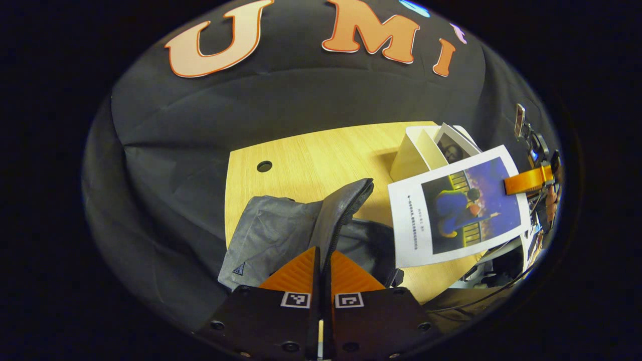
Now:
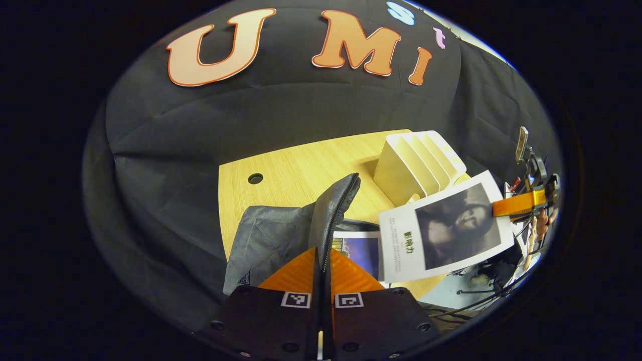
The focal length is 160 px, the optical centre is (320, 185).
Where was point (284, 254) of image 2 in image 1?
[281, 249]
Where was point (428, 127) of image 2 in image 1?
[453, 120]
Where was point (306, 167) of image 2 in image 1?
[319, 157]
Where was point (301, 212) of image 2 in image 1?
[304, 208]
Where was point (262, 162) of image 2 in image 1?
[273, 149]
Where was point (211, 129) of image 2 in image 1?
[219, 116]
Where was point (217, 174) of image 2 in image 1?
[227, 160]
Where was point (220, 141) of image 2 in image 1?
[230, 128]
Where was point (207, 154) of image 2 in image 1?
[217, 141]
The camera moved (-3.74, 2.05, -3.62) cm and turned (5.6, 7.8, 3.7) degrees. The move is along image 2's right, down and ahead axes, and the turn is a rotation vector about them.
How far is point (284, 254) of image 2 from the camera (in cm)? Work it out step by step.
Same point in image 1: (281, 249)
Lens distortion: too large to triangulate
Depth by eye ~ 34.5 cm
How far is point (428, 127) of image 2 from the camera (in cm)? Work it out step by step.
Same point in image 1: (453, 120)
Lens distortion: too large to triangulate
Depth by eye ~ 95.9 cm
